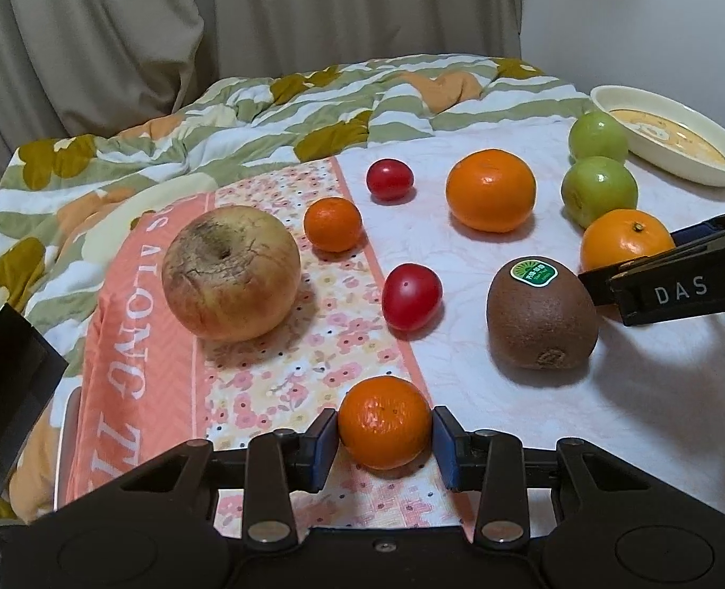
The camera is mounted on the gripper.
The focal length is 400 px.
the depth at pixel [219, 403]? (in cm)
Roughly 18.6 cm from the viewpoint.
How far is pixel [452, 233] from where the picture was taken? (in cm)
It's roughly 24.8 cm from the lens.
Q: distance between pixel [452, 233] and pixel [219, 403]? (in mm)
About 171 mm, straight-line.
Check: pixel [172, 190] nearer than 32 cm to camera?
nope
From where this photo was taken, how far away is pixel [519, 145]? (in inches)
The depth is 12.6 in.
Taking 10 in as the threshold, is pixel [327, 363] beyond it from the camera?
nope
